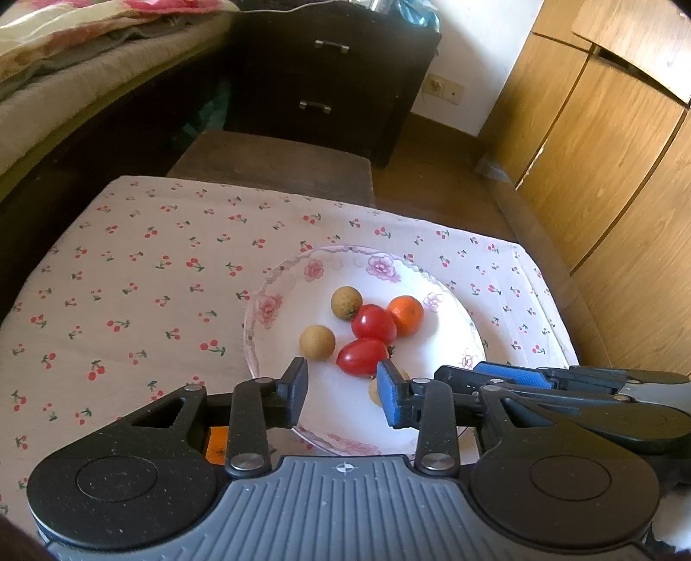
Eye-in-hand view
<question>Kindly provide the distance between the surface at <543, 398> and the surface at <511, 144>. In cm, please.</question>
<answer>~122.3 centimetres</answer>
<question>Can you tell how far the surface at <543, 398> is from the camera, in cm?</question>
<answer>~10.7 centimetres</answer>
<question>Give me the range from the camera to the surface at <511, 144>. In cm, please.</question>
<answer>~101.8 centimetres</answer>
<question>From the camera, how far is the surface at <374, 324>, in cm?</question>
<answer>~23.7 centimetres</answer>
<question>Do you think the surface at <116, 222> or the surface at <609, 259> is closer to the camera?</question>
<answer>The surface at <116, 222></answer>
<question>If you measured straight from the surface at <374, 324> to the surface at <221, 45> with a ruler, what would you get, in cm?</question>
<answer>~83.4 centimetres</answer>
